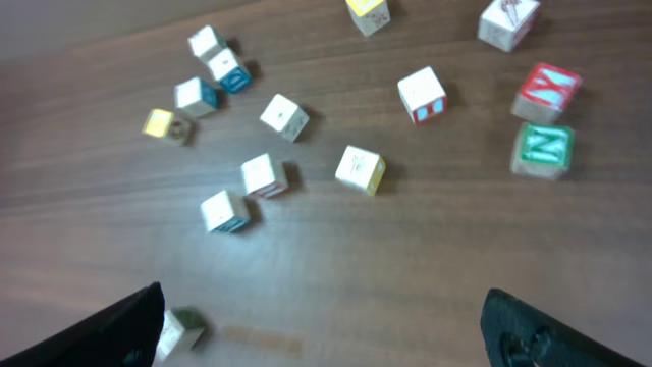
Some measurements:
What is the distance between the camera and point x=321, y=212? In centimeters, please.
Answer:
31.0 centimeters
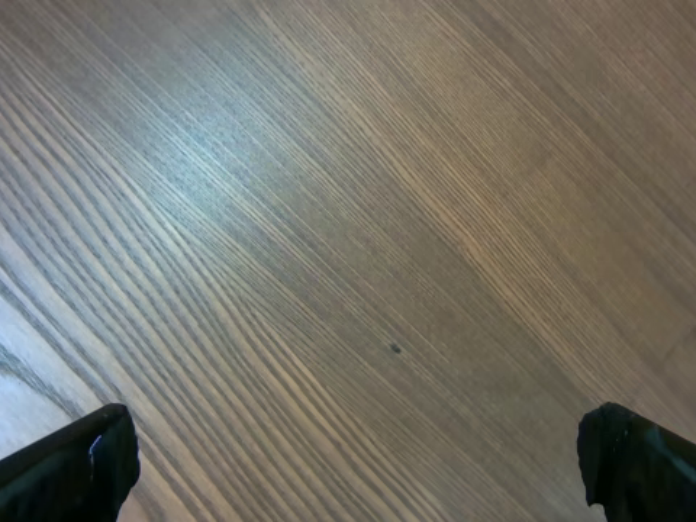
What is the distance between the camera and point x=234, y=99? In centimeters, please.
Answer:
29.3 centimeters
